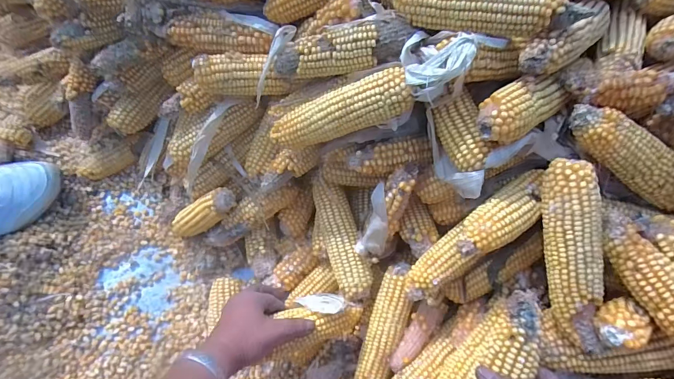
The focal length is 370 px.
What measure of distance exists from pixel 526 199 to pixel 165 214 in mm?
532

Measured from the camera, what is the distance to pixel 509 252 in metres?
0.439

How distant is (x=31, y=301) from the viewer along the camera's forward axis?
52.4 cm

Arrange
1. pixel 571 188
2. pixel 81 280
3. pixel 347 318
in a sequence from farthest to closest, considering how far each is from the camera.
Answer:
pixel 81 280 → pixel 347 318 → pixel 571 188

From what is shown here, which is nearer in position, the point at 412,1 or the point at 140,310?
the point at 412,1

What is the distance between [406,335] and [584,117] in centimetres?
32.7

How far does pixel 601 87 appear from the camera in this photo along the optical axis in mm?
349

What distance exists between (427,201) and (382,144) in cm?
9.2

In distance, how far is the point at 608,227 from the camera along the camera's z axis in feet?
1.167

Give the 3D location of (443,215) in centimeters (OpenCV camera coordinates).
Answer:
(13.8, 3.3, 47.6)

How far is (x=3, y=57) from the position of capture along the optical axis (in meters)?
0.718

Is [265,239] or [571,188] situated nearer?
[571,188]

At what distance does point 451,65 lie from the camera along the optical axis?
0.348 metres

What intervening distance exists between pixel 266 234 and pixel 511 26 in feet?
1.397

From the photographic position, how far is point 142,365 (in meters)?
0.534

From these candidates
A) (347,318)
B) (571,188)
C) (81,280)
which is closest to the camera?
(571,188)

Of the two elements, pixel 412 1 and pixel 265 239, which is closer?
pixel 412 1

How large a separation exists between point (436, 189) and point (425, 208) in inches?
2.16

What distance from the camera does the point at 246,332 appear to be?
0.388 m

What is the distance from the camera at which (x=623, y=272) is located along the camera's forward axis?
351 mm

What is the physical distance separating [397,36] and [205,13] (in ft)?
0.785

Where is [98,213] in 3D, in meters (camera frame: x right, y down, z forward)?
(-0.398, 0.040, 0.615)

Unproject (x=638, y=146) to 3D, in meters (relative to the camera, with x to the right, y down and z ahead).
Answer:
(0.285, -0.040, 0.348)
